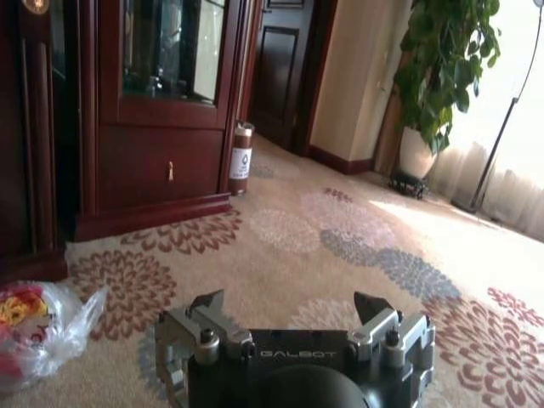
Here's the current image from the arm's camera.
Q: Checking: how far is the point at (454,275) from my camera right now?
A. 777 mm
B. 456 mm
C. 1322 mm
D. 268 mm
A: C. 1322 mm
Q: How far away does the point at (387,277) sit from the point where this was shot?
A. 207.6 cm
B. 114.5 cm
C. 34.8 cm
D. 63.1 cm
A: B. 114.5 cm
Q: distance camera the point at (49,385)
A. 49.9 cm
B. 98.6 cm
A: A. 49.9 cm
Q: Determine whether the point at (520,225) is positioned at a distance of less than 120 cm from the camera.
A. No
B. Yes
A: A. No
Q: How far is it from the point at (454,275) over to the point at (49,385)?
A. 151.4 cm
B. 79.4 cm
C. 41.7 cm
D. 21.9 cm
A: A. 151.4 cm
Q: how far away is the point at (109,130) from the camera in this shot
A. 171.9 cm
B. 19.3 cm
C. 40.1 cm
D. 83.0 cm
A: D. 83.0 cm
